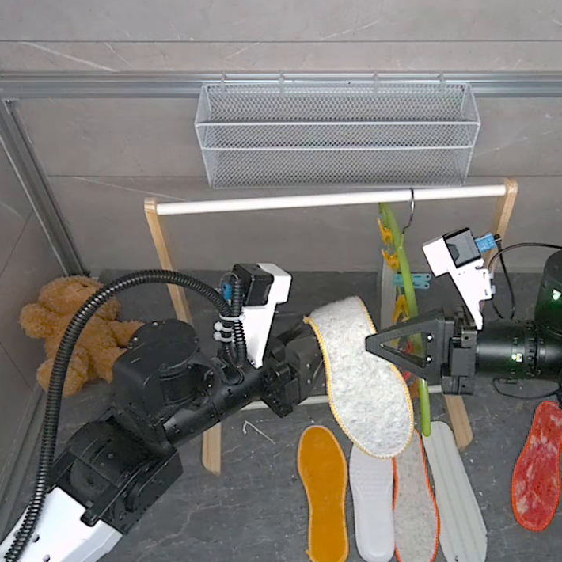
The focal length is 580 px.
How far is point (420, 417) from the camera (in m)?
0.691
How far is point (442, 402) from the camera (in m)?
1.029
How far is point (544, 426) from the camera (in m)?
0.995
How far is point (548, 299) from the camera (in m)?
0.485
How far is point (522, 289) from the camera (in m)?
1.214
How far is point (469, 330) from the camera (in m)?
0.503
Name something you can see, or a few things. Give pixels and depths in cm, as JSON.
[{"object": "red orange-edged insole", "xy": [537, 482], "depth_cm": 92.5}, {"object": "yellow fuzzy insole", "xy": [323, 461], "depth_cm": 94.6}, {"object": "grey striped insole", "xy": [464, 541], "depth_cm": 87.0}, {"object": "white wire mesh basket", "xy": [438, 138], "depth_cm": 90.5}]
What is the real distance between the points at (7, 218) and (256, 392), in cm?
72.8
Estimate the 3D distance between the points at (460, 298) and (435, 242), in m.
0.056
